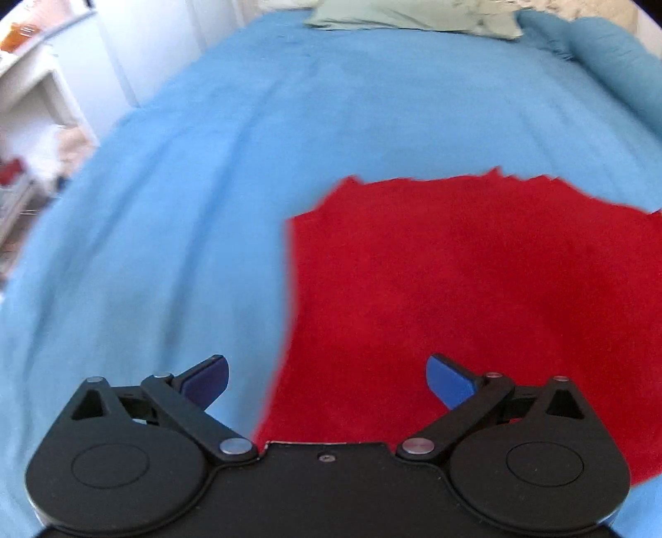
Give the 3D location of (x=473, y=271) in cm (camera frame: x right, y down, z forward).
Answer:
(10.0, -1.1, 19.7)

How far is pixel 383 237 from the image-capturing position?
0.223 metres

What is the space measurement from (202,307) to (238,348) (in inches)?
1.76

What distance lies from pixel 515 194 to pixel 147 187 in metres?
0.378

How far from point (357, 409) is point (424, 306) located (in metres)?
0.076

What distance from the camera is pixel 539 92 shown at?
37.1cm

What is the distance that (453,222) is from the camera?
8.77 inches

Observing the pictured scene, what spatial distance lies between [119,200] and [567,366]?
444 mm

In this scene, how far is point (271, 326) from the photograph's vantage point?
19.5 centimetres

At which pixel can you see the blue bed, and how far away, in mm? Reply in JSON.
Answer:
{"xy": [186, 207], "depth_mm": 266}

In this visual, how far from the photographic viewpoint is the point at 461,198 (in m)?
0.237

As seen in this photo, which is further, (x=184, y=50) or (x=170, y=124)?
(x=184, y=50)

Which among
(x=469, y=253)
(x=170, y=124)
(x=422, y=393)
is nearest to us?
(x=422, y=393)

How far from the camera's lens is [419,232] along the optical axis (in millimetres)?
221

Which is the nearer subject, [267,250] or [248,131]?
[267,250]

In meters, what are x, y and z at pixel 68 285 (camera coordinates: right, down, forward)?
(-0.259, -0.003, 0.230)

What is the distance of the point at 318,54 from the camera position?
1.626 feet

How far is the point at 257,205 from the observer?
0.847ft
